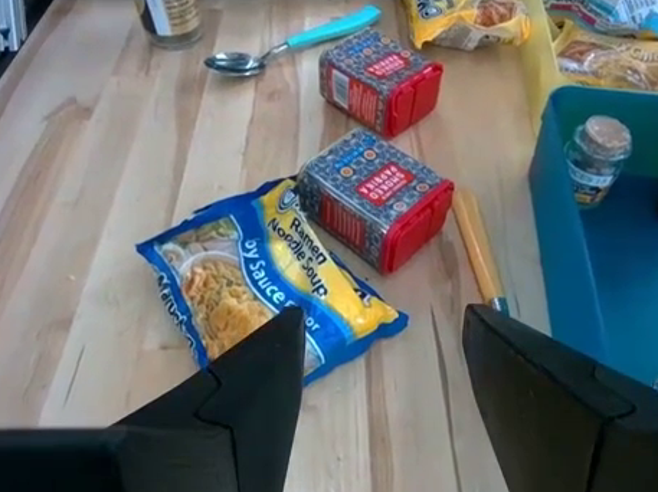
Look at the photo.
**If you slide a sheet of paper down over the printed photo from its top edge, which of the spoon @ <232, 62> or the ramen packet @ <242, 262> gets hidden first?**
the spoon

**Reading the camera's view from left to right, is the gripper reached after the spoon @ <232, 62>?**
yes

